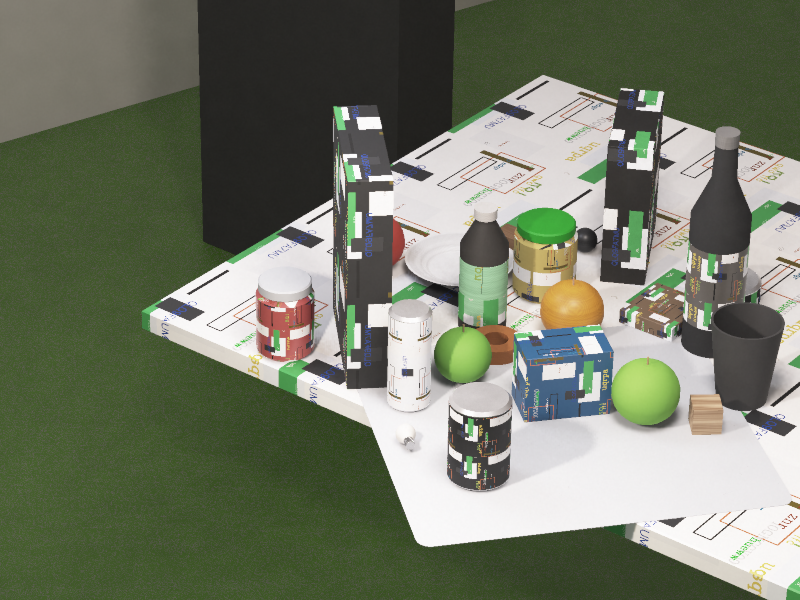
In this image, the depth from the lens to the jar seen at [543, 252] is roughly 3.67 metres.
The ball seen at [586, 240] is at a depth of 3.82 metres.
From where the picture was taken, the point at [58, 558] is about 4.67 metres away.
